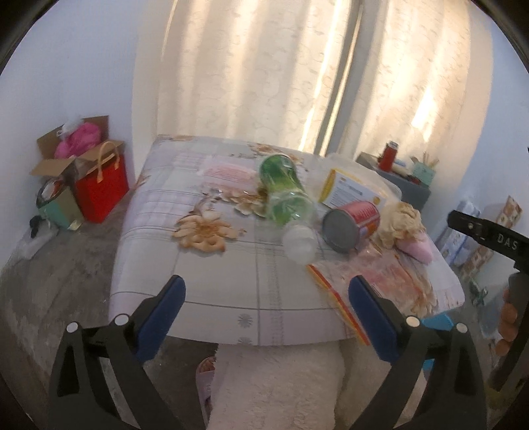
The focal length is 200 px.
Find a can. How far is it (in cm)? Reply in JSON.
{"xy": [351, 223], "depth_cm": 25.8}
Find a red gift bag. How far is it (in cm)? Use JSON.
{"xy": [105, 185], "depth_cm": 81.7}
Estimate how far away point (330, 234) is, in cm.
29.4
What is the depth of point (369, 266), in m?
0.248
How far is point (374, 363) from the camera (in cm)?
18.1
